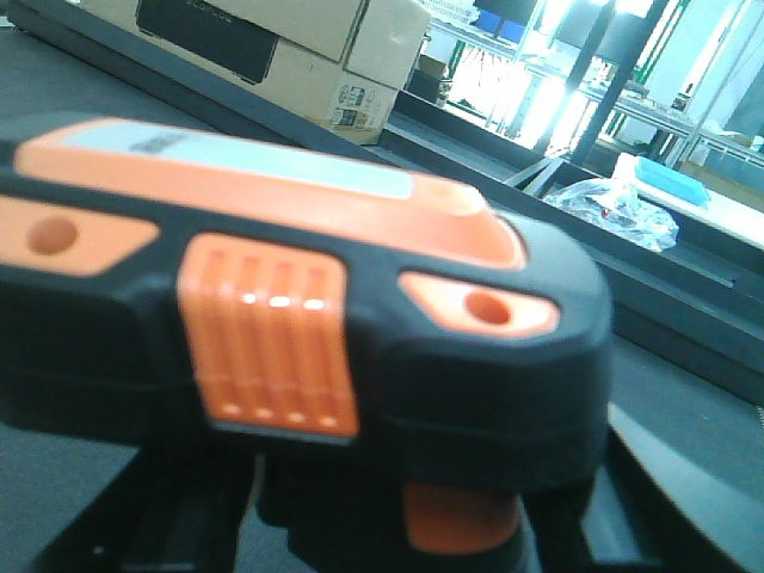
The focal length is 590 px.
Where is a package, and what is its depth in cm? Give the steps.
Location: (609, 203)
Opposite edges: (570, 185), (676, 233)
Span in pixels = √((676 - 570)² + (233 - 185)²) = 116 px
Actual span ≈ 27.4 cm
Distance from the camera = focal length · actual span / span in pixels = 590 · 27.4 / 116 = 139.4 cm
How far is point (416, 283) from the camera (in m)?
0.069
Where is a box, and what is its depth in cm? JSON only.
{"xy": [332, 60], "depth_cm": 83.0}
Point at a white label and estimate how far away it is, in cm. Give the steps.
Location: (199, 148)
Opposite edges: (85, 130), (412, 184)
Span in pixels = √((412 - 85)² + (184 - 130)²) = 331 px
Actual span ≈ 4.9 cm
Distance from the camera = focal length · actual span / span in pixels = 590 · 4.9 / 331 = 8.7 cm
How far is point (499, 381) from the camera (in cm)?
6.4
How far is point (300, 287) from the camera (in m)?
0.067
